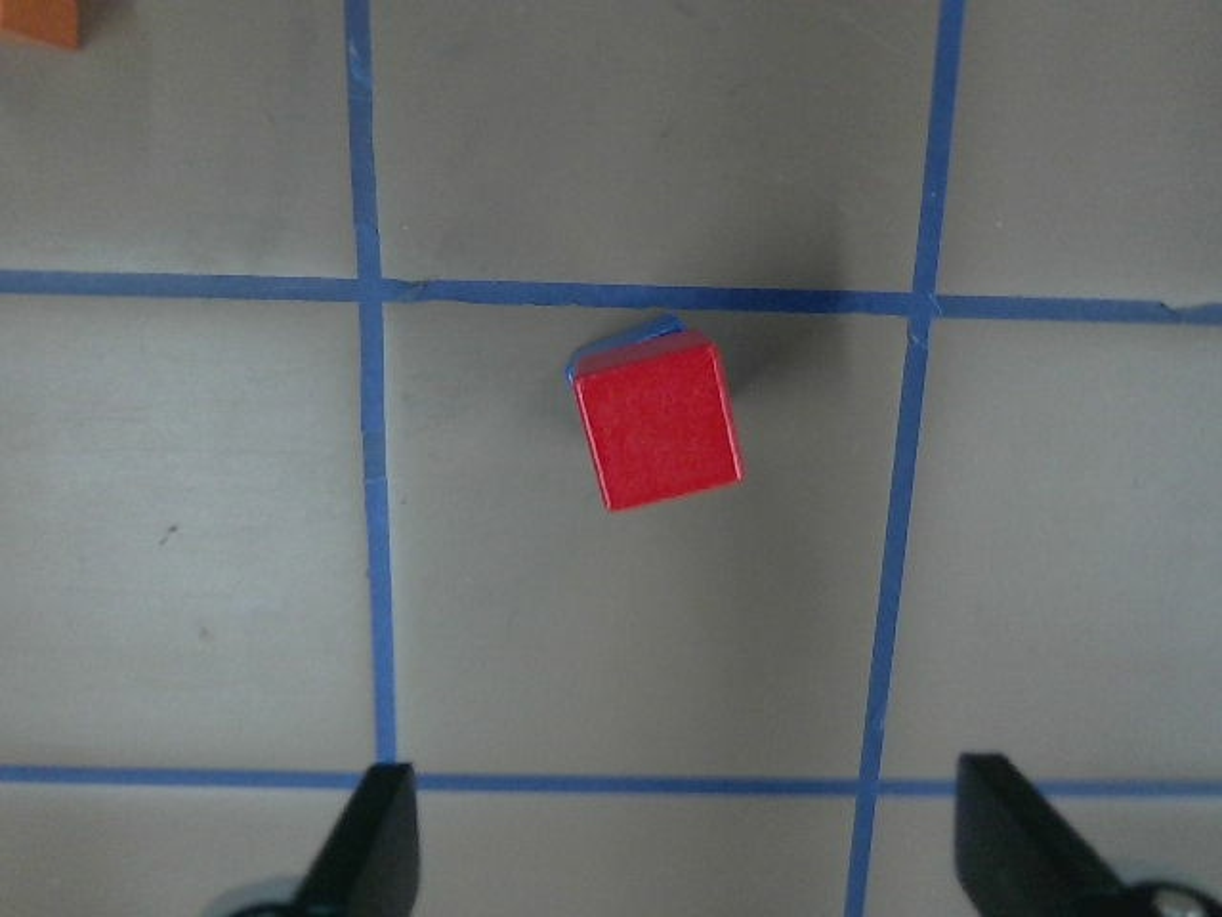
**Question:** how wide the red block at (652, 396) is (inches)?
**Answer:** 2.0 inches

